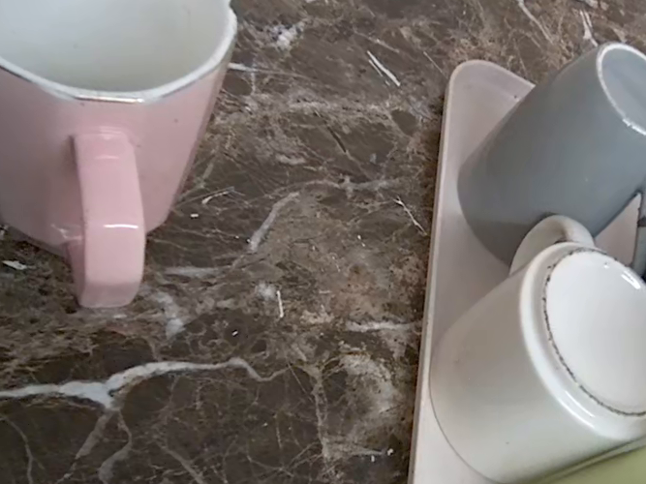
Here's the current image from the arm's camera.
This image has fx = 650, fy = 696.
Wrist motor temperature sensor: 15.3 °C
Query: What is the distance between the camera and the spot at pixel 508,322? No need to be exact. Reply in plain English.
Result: The distance from the camera to the spot at pixel 508,322 comes out to 0.25 m.
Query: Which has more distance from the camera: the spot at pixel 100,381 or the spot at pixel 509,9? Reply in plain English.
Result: Between the spot at pixel 100,381 and the spot at pixel 509,9, the one that lies farther from the camera is the spot at pixel 509,9.
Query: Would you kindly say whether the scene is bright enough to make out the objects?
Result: Yes, the scene is lit well enough to make out the objects clearly.
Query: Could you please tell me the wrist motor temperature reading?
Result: 15.3 °C
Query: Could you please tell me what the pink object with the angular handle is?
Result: A pink mug.
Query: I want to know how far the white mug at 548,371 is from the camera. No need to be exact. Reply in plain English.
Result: The white mug at 548,371 appears at a camera distance of 0.23 m.
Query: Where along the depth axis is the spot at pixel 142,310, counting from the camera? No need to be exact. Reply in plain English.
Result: The spot at pixel 142,310 lies at roughly 0.28 m from the camera.
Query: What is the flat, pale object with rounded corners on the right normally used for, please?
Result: It is a tray, normally used for holding or carrying items.
